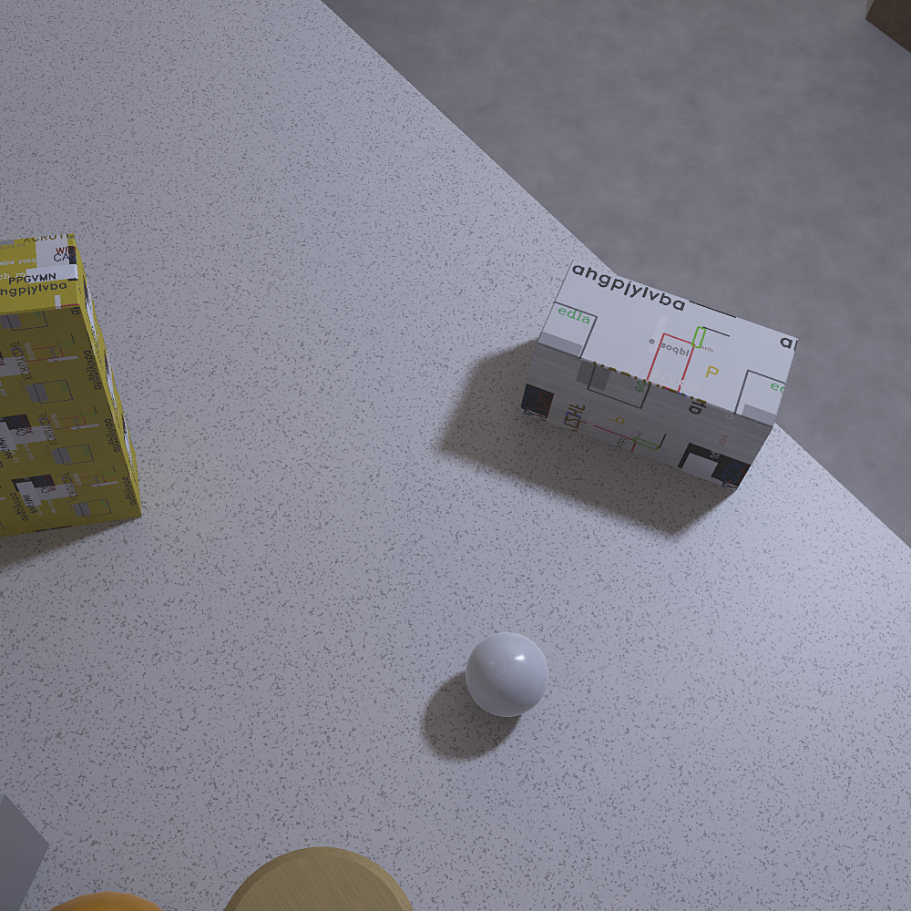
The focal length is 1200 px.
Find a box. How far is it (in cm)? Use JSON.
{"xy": [658, 375], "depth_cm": 61.5}
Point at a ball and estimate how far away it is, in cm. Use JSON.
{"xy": [506, 674], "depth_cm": 55.5}
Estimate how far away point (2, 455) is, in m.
0.547
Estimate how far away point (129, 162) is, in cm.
74.6
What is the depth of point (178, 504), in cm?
62.8
